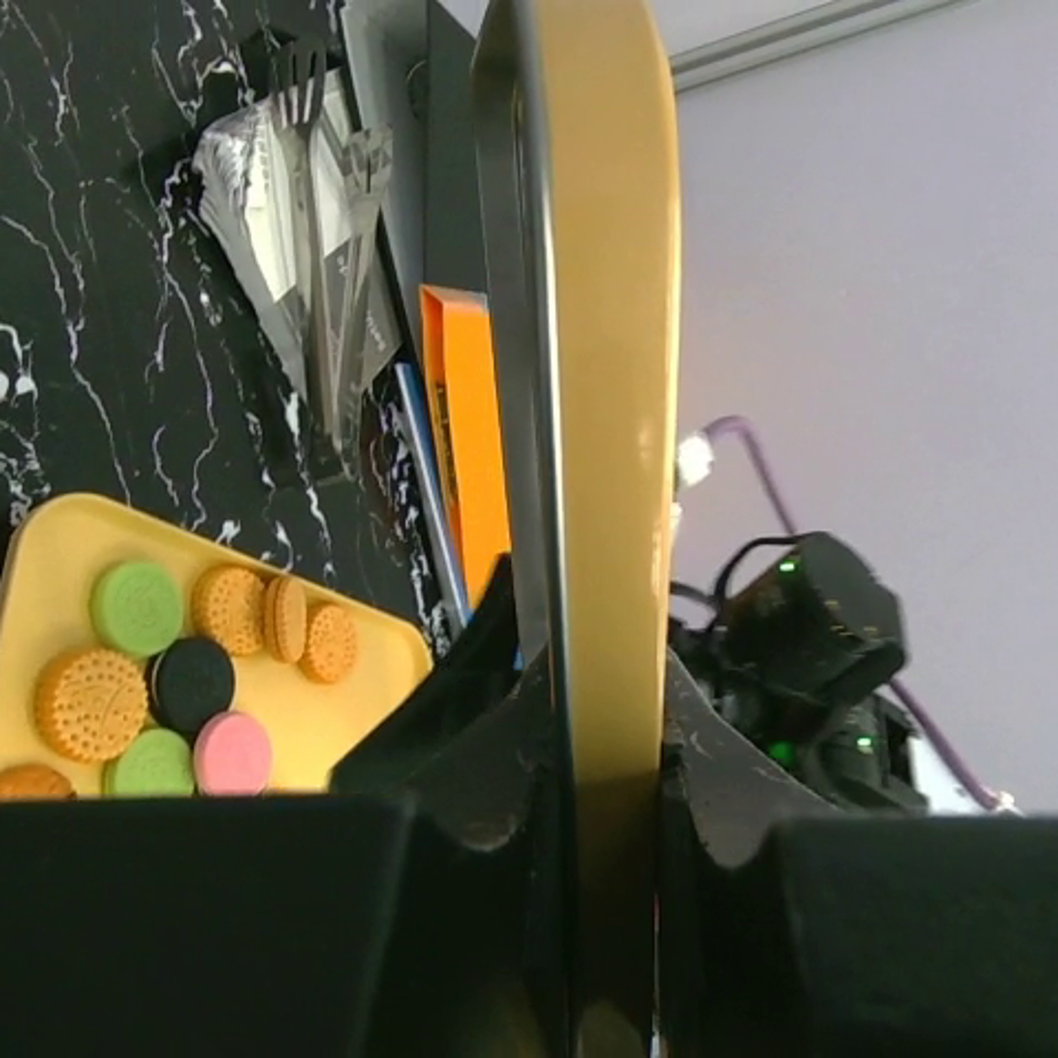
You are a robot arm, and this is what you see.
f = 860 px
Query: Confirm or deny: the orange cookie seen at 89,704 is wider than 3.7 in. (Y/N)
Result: N.
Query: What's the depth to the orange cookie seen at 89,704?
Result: About 14.0 in.
